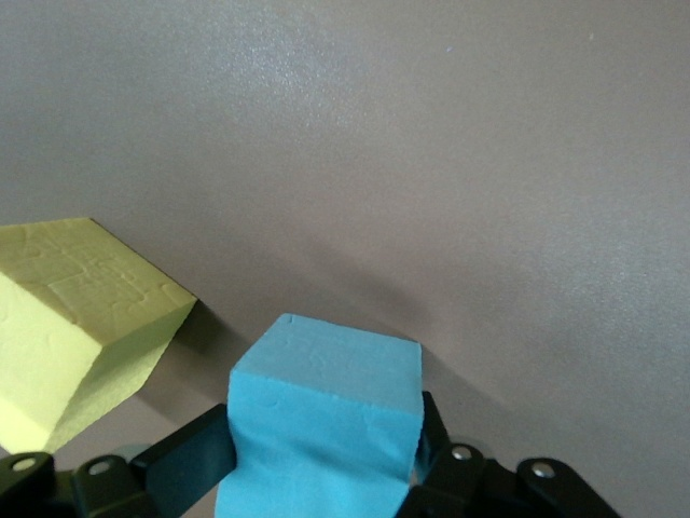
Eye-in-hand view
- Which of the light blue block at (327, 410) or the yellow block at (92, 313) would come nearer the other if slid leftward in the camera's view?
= the light blue block
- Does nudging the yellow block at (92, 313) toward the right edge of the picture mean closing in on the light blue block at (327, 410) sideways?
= yes
